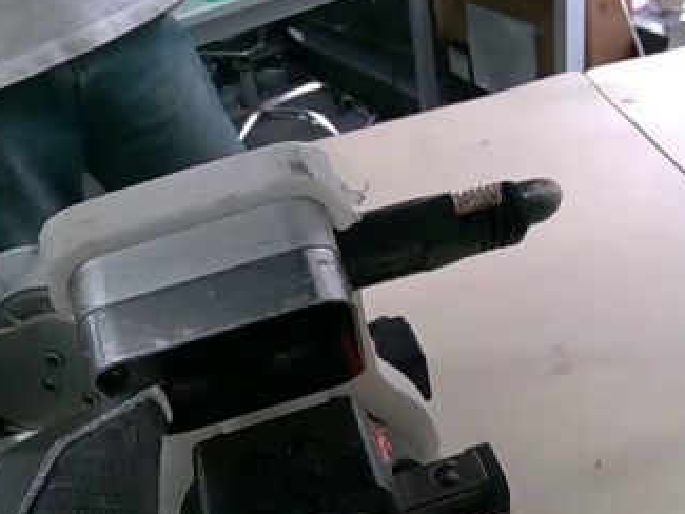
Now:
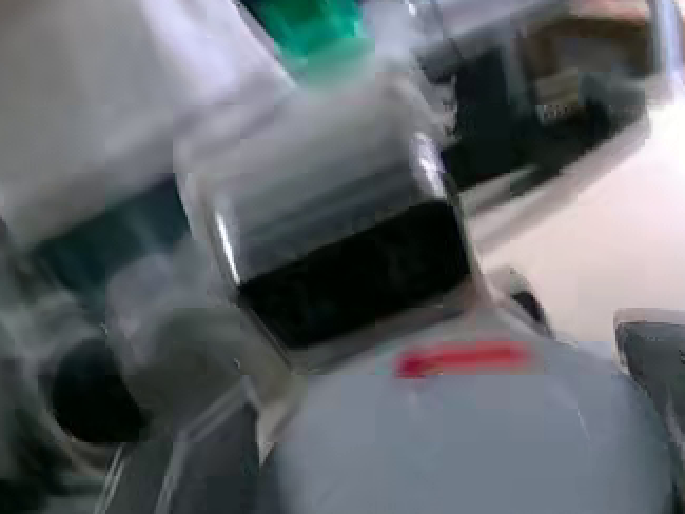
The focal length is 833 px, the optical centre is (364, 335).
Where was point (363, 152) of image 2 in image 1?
moved
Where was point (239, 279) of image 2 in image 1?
moved
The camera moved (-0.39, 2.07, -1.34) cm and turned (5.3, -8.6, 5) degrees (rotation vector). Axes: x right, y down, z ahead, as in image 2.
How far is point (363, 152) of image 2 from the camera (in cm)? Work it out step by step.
Match in image 1: it moved, so can't triangulate
Depth: about 14.0 cm
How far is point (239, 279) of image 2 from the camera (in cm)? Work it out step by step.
Match in image 1: it moved, so can't triangulate
Depth: about 14.2 cm
